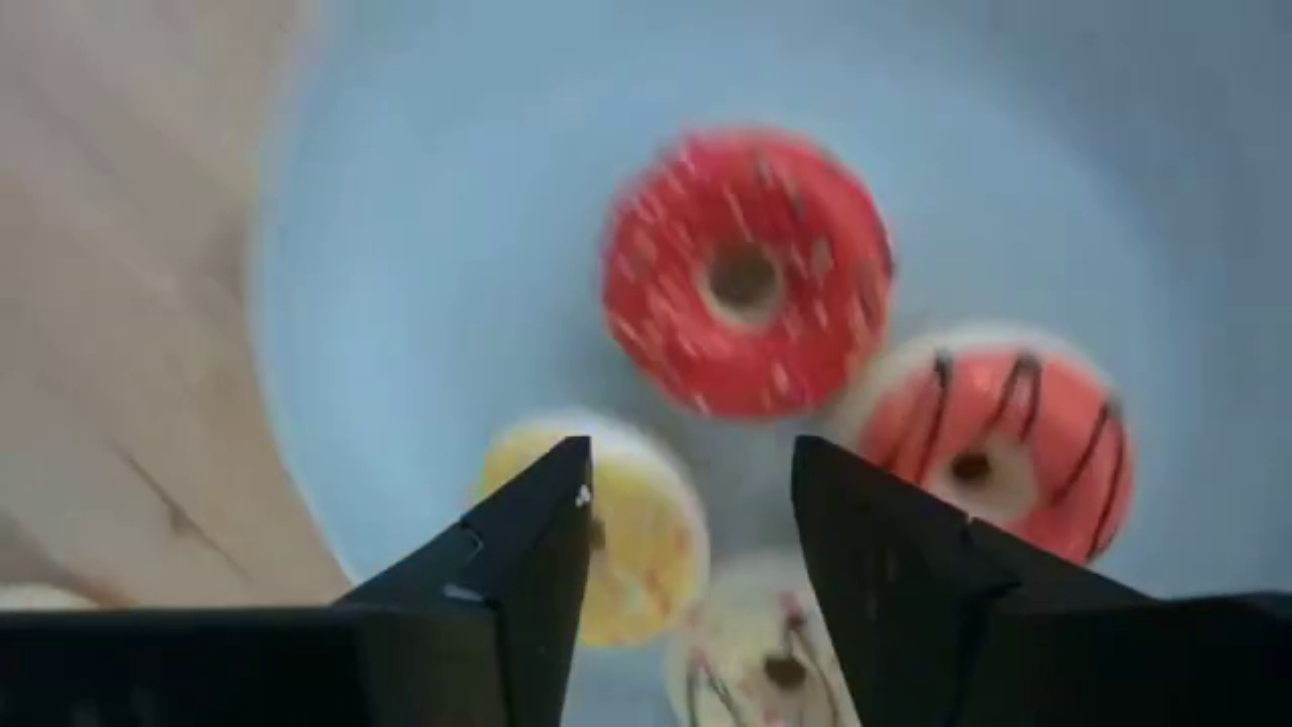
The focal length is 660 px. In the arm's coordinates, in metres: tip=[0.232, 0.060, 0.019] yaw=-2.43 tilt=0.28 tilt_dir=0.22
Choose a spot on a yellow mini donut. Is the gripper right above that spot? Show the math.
Yellow mini donut: at (649, 568)
Where the gripper would land: (726, 424)
Gap right in the picture: about -0.010 m
Gap up in the picture: about -0.021 m
Picture right, in the arm's axes = (cos(yaw), sin(yaw)) = (cos(-2.43), sin(-2.43)) = (-0.757, -0.653)
Picture up, in the arm's axes = (-sin(yaw), cos(yaw)) = (0.653, -0.757)
Move = gap right * picture right + gap up * picture up = -0.010 * (-0.757, -0.653) + (-0.021) * (0.653, -0.757) = (-0.006, 0.022) m
New position = tip + move = (0.232, 0.060) + (-0.006, 0.022) = (0.226, 0.082) m
Length of the move = sqrt((-0.006)^2 + 0.022^2) = 0.023 m
Lined up (within 0.02 m)? 0.023 >= 0.02, so no
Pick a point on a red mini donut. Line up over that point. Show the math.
Red mini donut: at (747, 255)
Where the gripper would land: (726, 424)
Gap right in the picture: about 0.005 m
Gap up in the picture: about 0.035 m
Picture right, in the arm's axes = (cos(yaw), sin(yaw)) = (cos(-2.43), sin(-2.43)) = (-0.757, -0.653)
Picture up, in the arm's axes = (-sin(yaw), cos(yaw)) = (0.653, -0.757)
Move = gap right * picture right + gap up * picture up = 0.005 * (-0.757, -0.653) + 0.035 * (0.653, -0.757) = (0.019, -0.030) m
New position = tip + move = (0.232, 0.060) + (0.019, -0.030) = (0.251, 0.030) m
Length of the move = sqrt(0.019^2 + (-0.030)^2) = 0.036 m
Lined up to begin with (within 0.02 m)? 0.036 >= 0.02, so no
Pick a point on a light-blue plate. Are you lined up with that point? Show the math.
Light-blue plate: at (1060, 130)
Where the gripper would land: (726, 424)
Gap right in the picture: about 0.055 m
Gap up in the picture: about 0.056 m
Picture right, in the arm's axes = (cos(yaw), sin(yaw)) = (cos(-2.43), sin(-2.43)) = (-0.757, -0.653)
Picture up, in the arm's axes = (-sin(yaw), cos(yaw)) = (0.653, -0.757)
Move = gap right * picture right + gap up * picture up = 0.055 * (-0.757, -0.653) + 0.056 * (0.653, -0.757) = (-0.005, -0.078) m
New position = tip + move = (0.232, 0.060) + (-0.005, -0.078) = (0.227, -0.018) m
Length of the move = sqrt((-0.005)^2 + (-0.078)^2) = 0.078 m
Lined up (within 0.02 m)? 0.078 >= 0.02, so no
